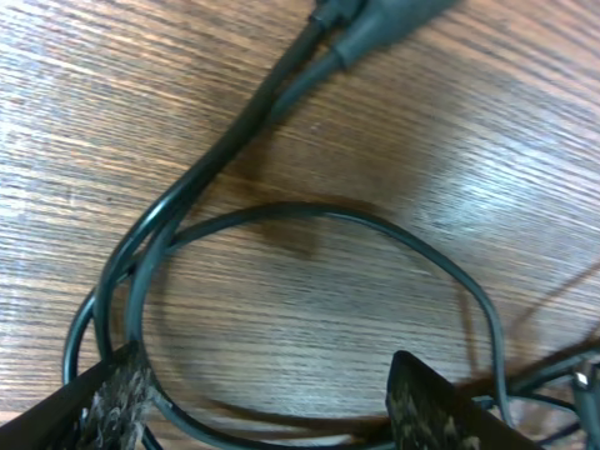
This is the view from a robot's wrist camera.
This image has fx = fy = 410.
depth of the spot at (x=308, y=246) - 11.2 centimetres
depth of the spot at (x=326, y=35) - 9.5 centimetres
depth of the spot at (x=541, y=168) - 13.1 centimetres
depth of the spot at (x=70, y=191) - 8.7 centimetres
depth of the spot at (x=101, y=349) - 9.8 centimetres
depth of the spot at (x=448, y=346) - 14.4 centimetres
